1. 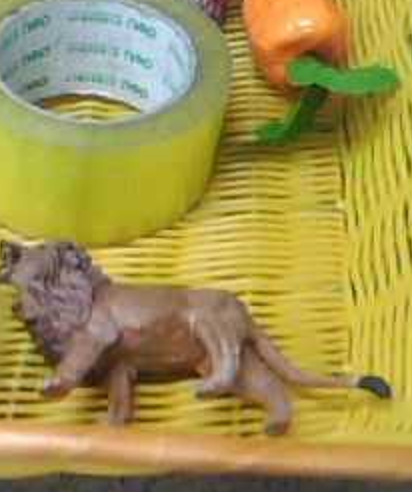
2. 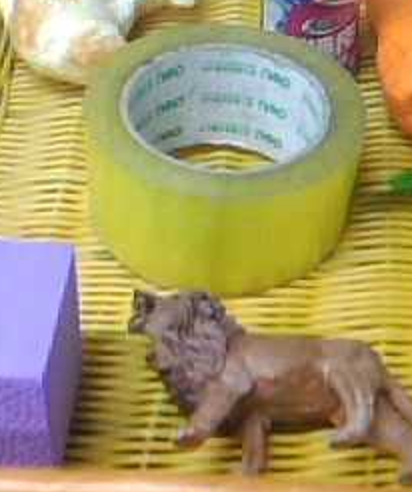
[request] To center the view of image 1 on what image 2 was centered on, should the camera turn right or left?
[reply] left
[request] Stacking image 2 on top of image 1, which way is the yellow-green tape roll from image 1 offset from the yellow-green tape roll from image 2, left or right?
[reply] left
